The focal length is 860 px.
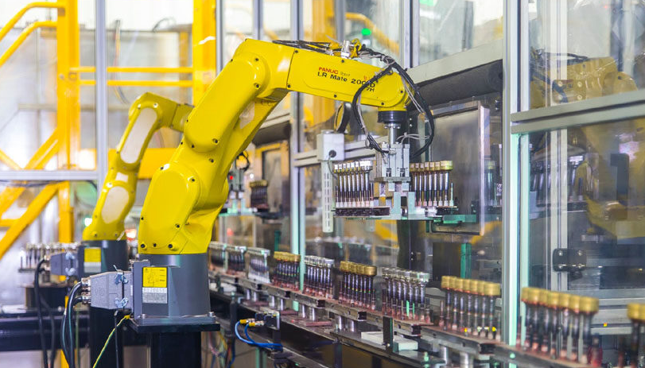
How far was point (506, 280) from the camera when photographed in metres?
2.78

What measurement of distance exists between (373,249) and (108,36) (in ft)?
12.9

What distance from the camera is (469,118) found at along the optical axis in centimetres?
323

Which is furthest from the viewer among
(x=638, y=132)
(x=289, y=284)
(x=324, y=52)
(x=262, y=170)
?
(x=262, y=170)

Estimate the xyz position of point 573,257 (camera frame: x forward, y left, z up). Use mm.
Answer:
(2801, -819, -239)

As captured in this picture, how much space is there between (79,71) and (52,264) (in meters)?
2.02

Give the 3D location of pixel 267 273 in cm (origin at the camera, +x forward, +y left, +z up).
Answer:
(481, 30, -49)

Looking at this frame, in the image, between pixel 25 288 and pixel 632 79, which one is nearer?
pixel 632 79

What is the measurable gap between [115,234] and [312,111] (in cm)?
148

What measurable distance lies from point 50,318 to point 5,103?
8.18 ft

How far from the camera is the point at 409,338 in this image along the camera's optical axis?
10.0 ft

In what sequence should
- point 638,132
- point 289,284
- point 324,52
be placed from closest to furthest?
point 638,132, point 324,52, point 289,284

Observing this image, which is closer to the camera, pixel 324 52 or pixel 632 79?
pixel 632 79

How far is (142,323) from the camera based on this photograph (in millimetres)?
3516

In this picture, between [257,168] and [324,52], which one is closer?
[324,52]

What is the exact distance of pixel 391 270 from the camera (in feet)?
10.6

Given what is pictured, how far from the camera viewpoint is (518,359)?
2.43 m

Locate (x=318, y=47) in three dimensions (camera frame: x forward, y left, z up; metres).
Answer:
(3.43, 0.02, 0.54)

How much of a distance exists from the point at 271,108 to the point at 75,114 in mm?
3628

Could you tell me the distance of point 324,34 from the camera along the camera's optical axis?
15.7 ft

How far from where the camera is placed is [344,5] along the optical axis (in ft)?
15.0

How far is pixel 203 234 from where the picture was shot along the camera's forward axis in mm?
3703

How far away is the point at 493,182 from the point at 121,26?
188 inches
